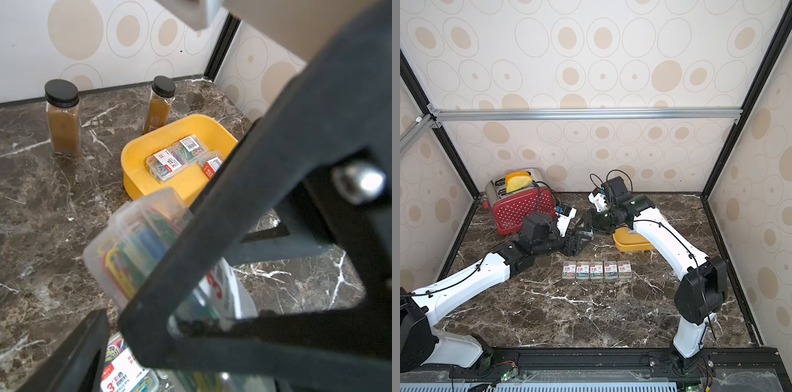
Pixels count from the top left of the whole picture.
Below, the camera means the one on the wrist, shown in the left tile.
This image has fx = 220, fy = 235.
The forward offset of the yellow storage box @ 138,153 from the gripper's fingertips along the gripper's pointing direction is 0.309 m.
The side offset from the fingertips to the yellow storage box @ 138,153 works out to 0.075 m to the left.
